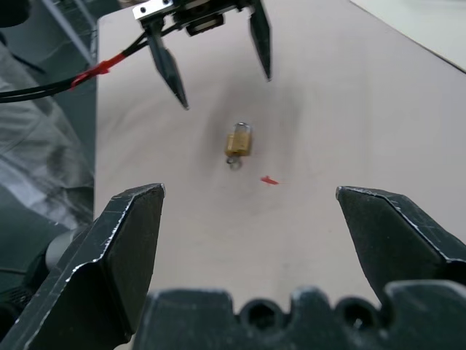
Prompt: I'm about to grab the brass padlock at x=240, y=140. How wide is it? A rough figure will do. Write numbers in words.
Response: two centimetres

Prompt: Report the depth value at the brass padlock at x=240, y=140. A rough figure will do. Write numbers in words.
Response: twenty-seven centimetres

